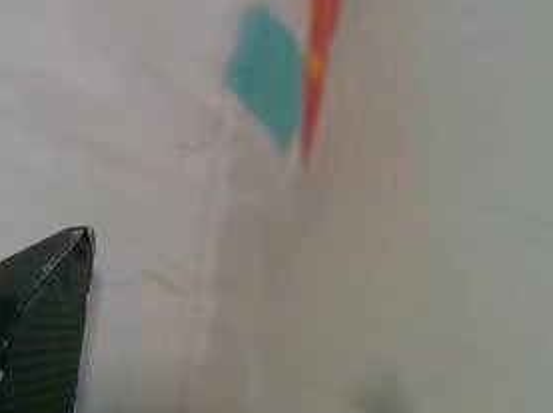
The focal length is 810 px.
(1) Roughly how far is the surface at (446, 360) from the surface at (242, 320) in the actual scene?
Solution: Around 3.3in.
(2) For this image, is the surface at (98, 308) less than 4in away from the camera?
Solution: no
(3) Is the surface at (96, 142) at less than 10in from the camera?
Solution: yes
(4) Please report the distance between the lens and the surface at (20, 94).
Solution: 6.1in, roughly.
